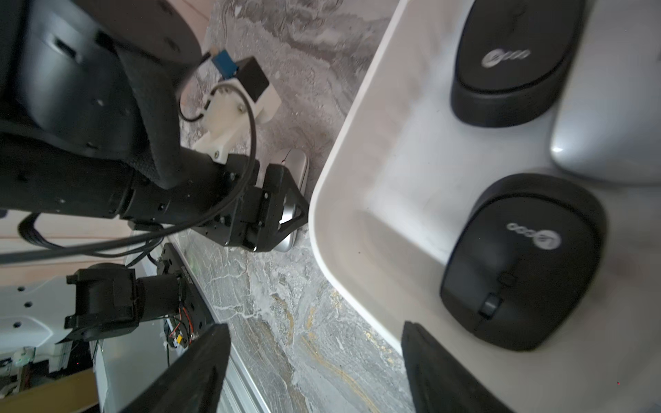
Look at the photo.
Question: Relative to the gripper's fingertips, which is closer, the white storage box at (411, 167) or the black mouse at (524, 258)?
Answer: The black mouse

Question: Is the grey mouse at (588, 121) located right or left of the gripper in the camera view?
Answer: Right

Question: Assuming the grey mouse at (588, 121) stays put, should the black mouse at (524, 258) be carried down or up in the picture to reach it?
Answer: Up

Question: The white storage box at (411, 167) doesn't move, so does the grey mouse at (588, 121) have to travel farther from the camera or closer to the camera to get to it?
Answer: Farther

